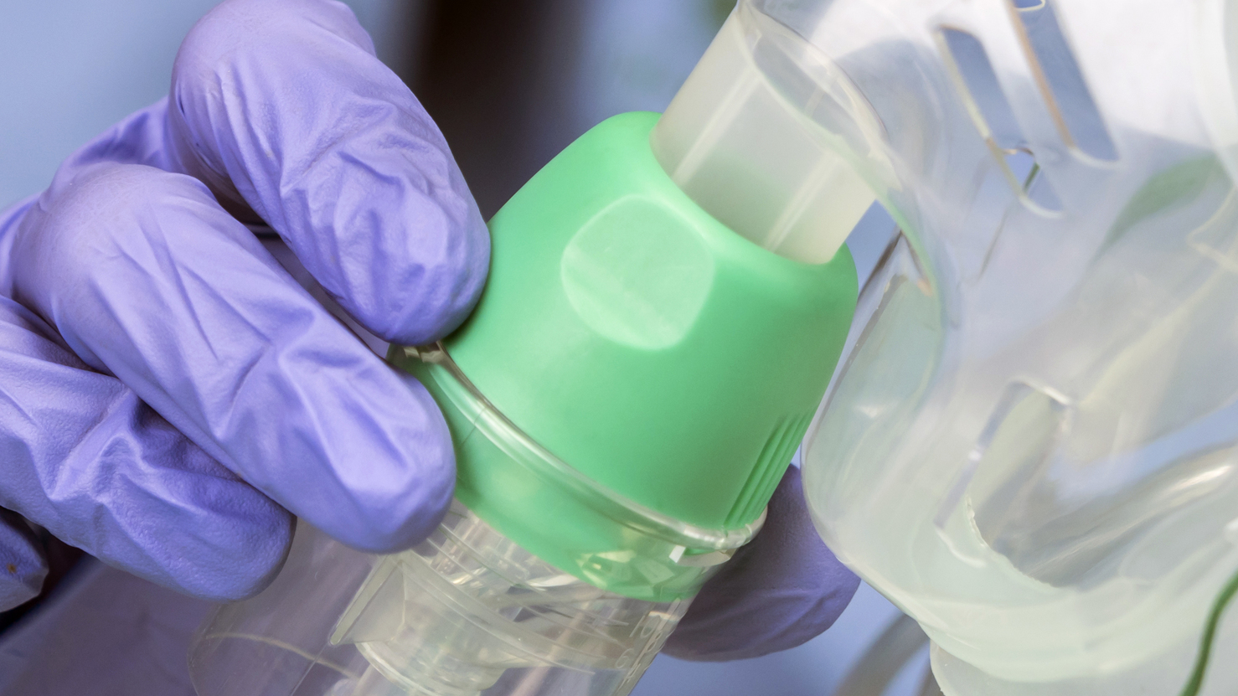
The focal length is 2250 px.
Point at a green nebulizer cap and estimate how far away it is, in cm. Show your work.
Position in the image: (639, 363)
Endpoints: (554, 564), (793, 132)
Span in the image = sqrt((793 - 554)^2 + (564 - 132)^2) = 494 px
True span: about 5.4 cm
Depth = focal length * true span / span in the image = 2250 * 5.4 / 494 = 24.6 cm
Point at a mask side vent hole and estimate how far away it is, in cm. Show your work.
Position in the image: (997, 119)
Endpoints: (946, 25), (1050, 213)
Span in the image = sqrt((1050 - 946)^2 + (213 - 25)^2) = 215 px
True span: about 2.4 cm
Depth = focal length * true span / span in the image = 2250 * 2.4 / 215 = 25.1 cm
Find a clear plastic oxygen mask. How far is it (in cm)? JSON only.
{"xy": [1121, 179], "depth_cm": 24.4}
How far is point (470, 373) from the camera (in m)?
0.252
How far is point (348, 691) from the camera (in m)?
0.260
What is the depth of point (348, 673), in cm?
26.2
